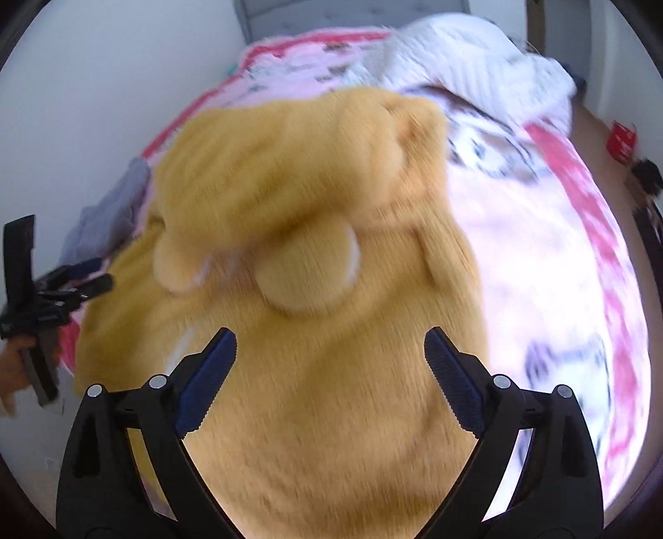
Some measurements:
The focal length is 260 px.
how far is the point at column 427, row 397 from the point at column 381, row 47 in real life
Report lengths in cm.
66.5 centimeters
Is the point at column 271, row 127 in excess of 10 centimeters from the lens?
Yep
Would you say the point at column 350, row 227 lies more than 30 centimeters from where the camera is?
Nope
